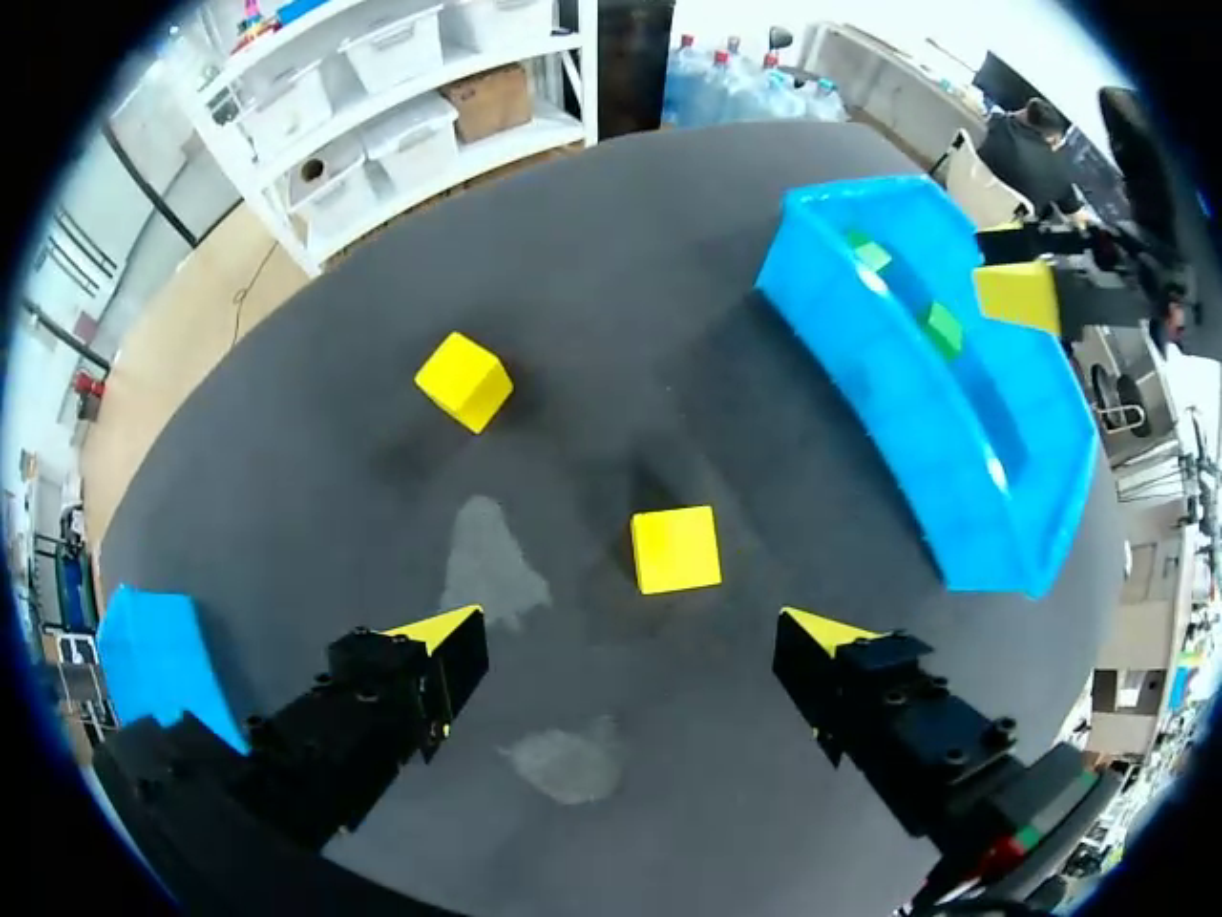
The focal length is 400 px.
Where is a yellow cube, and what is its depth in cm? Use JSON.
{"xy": [678, 547], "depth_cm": 14.8}
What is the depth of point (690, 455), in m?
0.189
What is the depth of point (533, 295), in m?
0.207
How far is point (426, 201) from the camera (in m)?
1.053
